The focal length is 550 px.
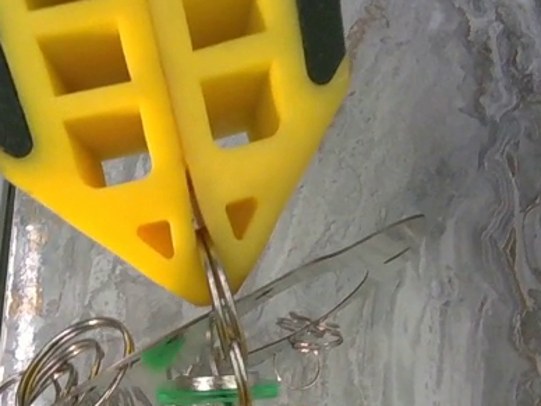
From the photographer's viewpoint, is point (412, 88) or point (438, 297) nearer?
point (438, 297)

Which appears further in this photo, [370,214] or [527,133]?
[527,133]

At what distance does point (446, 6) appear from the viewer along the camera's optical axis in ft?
1.206

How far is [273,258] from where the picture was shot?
0.279 m

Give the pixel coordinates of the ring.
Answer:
[221, 299]

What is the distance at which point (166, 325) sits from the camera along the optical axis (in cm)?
25.8

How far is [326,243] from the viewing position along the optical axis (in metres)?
0.287

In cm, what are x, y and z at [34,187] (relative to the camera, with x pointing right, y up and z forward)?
(-3.3, 0.2, 7.2)

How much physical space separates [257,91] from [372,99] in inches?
10.14

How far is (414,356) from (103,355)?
0.483ft

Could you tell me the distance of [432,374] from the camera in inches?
10.37

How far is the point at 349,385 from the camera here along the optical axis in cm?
25.6

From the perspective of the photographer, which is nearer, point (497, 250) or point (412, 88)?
point (497, 250)

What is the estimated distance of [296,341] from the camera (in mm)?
262

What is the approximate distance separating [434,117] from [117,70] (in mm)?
275

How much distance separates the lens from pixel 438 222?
0.299 m

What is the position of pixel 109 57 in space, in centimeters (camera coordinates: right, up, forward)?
(-2.3, 2.1, 7.7)

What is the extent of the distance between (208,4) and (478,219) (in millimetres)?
258
